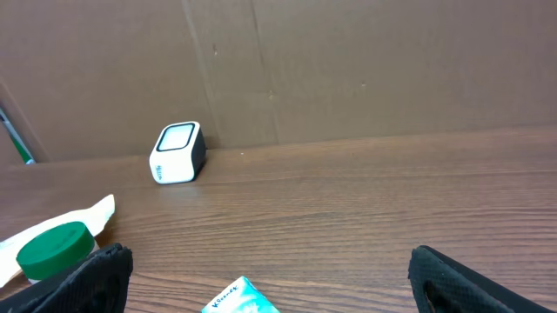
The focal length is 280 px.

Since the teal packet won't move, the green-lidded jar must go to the right in the image to meet it.
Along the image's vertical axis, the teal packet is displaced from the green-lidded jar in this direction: down.
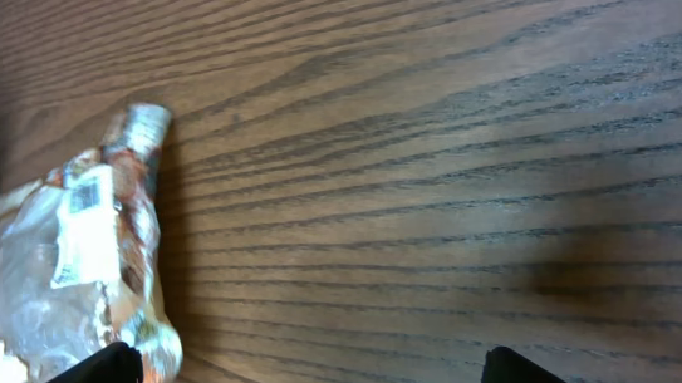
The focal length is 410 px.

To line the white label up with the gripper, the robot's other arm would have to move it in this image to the right.
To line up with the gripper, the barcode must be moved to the right in this image.
